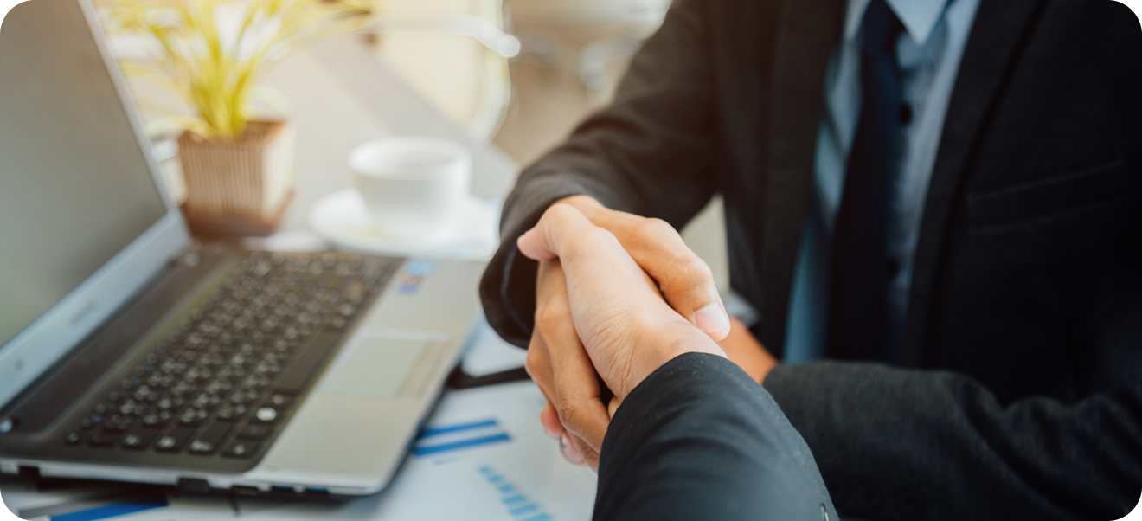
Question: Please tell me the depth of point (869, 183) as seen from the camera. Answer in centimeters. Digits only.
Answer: 63.2

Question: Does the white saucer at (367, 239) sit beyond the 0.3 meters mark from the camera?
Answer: Yes.

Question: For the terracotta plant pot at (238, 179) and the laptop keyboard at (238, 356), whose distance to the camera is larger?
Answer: terracotta plant pot

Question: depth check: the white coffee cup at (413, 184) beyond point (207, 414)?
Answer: Yes.

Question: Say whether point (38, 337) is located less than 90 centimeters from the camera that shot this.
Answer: Yes.

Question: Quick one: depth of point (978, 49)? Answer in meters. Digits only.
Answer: 0.547

